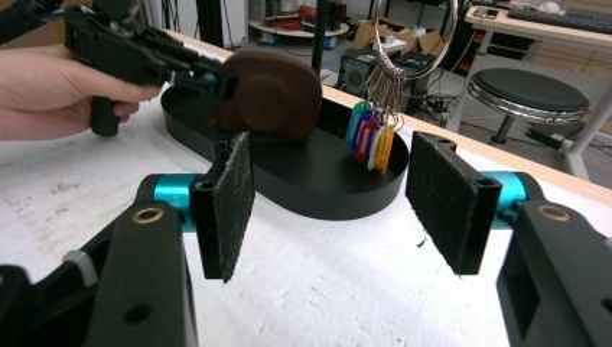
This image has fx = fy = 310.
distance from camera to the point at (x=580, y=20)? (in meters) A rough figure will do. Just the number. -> 1.12
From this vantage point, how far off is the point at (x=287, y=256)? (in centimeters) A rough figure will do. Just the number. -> 23
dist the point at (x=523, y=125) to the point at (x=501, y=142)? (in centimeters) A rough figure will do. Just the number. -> 106
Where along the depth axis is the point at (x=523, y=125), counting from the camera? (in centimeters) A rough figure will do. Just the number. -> 185
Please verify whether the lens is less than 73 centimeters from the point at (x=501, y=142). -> no
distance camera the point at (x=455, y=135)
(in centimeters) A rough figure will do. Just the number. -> 43
